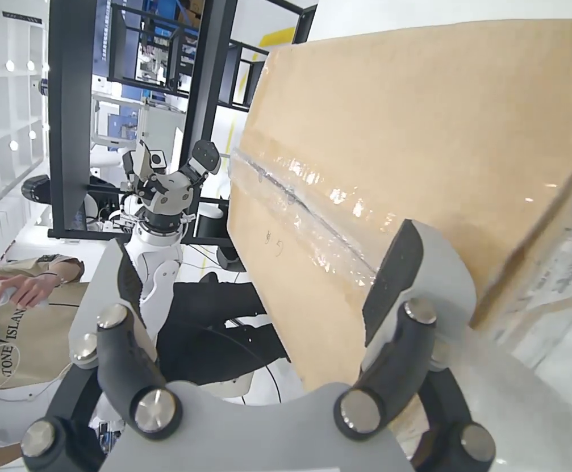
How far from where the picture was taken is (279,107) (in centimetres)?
26.0

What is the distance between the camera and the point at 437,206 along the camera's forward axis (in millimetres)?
121

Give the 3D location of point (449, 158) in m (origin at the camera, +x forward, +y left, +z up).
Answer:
(0.120, -0.072, 0.033)

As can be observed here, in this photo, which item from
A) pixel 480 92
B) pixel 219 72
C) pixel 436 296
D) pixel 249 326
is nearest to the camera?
pixel 436 296

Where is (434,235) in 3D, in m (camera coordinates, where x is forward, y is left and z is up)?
(0.089, -0.047, 0.000)

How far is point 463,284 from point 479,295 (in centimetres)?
4.1

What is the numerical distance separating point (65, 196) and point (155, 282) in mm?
394

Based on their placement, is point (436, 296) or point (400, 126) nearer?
point (436, 296)

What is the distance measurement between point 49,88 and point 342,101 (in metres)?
0.659

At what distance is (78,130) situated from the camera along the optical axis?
681 mm

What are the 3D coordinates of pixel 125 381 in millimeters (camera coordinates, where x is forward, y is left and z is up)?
(63, 37, -33)

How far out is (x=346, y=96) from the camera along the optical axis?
17.5 cm

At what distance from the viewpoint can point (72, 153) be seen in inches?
25.71

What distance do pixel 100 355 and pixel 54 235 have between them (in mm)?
761

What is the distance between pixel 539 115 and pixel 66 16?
755 millimetres

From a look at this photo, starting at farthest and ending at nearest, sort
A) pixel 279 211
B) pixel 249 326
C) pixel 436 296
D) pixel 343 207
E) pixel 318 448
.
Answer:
pixel 249 326 → pixel 279 211 → pixel 343 207 → pixel 436 296 → pixel 318 448

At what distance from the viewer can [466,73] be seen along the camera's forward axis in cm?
11.3

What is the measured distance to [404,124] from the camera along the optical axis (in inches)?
5.30

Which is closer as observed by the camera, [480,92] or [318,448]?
[318,448]

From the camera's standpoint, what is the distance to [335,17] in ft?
1.496

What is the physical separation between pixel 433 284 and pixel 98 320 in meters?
0.092

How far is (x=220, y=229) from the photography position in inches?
52.79

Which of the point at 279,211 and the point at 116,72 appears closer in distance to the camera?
the point at 279,211
